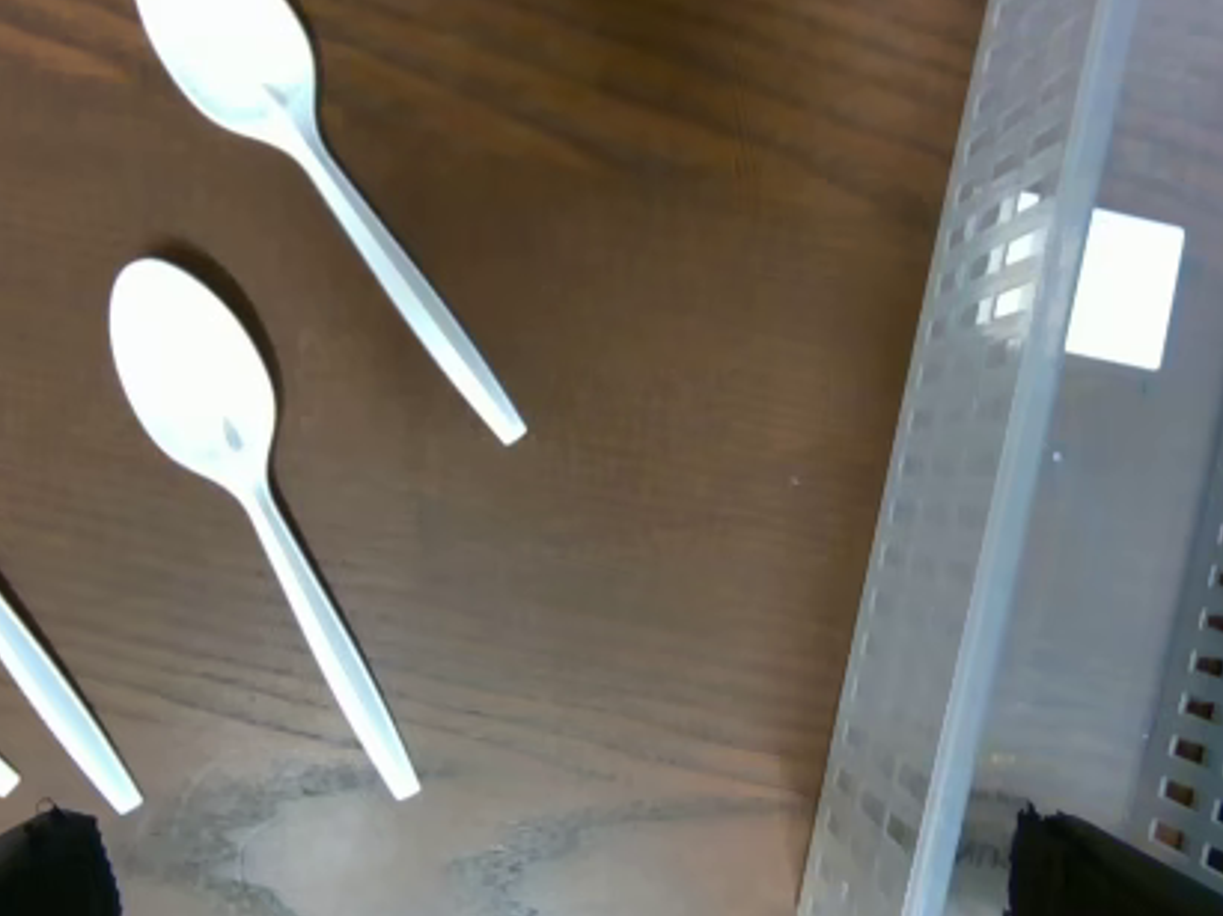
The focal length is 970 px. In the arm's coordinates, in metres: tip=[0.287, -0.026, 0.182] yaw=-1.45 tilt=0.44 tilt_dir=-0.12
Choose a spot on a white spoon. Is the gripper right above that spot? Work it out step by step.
White spoon: pixel (215, 43)
Spot straight below the gripper: (473, 617)
Offset right in the picture ≈ -0.071 m
Offset up in the picture ≈ 0.160 m
Picture right, in the arm's axes = (cos(yaw), sin(yaw)) = (cos(-1.45), sin(-1.45)) = (0.121, -0.993)
Picture up, in the arm's axes = (-sin(yaw), cos(yaw)) = (0.993, 0.121)
Move = offset right × picture right + offset up × picture up = -0.071 × (0.121, -0.993) + 0.160 × (0.993, 0.121) = (0.150, 0.090) m
Goal = tip + move = (0.287, -0.026) + (0.150, 0.090) = (0.437, 0.064) m
Length of the move = √(0.150² + 0.090²) = 0.175 m
Lined up (within 0.02 m)? 0.175 ≥ 0.02, so no
